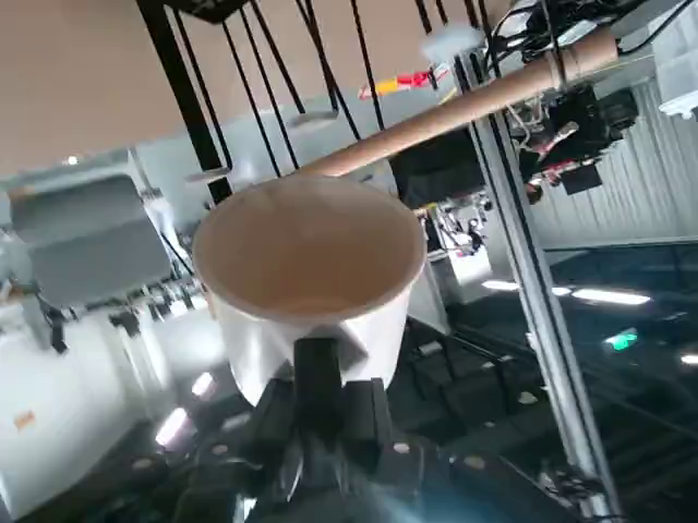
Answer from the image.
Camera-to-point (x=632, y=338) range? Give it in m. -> 4.1 meters, roughly.
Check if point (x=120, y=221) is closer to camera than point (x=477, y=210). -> Yes
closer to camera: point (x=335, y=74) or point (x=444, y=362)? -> Pretty sure it's point (x=335, y=74).
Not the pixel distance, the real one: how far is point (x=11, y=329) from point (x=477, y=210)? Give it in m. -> My estimate is 5.5 meters.
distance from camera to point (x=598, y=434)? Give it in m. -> Depth: 0.6 meters.
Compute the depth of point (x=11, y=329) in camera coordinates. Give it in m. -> Roughly 4.5 meters.
